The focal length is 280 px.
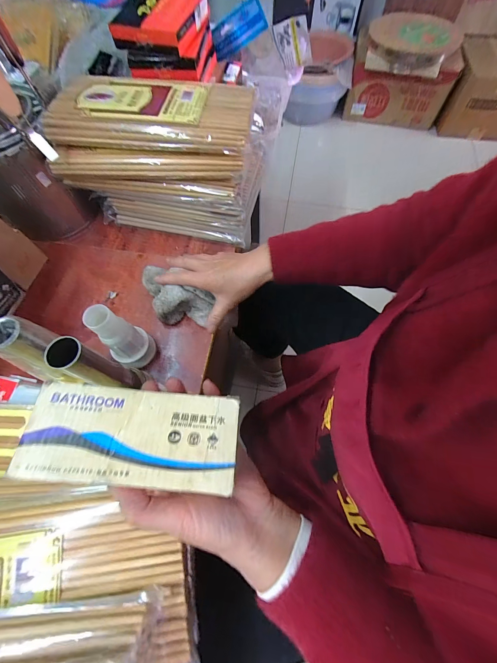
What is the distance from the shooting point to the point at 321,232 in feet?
1.191

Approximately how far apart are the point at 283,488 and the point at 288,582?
0.256m

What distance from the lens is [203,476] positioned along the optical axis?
187 mm

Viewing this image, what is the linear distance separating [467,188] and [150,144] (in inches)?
14.81

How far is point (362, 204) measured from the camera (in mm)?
1809

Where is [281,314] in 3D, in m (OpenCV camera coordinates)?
(0.086, -0.044, 0.737)

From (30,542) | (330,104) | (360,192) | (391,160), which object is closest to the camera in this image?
(30,542)

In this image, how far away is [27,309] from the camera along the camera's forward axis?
1.526 feet

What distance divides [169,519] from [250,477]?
7.3 centimetres

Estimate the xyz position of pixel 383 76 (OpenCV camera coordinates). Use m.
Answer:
(0.601, -1.136, 1.271)

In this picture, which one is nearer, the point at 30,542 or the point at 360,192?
the point at 30,542

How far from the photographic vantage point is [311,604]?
0.676 feet

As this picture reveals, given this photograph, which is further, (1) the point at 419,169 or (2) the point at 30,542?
(1) the point at 419,169

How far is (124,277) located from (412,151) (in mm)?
1739

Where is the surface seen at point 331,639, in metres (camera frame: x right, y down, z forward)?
(0.059, 0.217, 0.201)

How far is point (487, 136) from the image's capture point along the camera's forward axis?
1.430 metres

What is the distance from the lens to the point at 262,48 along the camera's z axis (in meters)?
0.543

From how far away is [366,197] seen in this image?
1772 mm

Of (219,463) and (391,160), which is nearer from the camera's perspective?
(219,463)

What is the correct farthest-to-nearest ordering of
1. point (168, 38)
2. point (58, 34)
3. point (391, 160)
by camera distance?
point (391, 160) → point (58, 34) → point (168, 38)

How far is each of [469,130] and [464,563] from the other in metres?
1.957

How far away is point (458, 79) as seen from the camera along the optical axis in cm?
125.8

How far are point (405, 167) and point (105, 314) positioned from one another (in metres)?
1.877
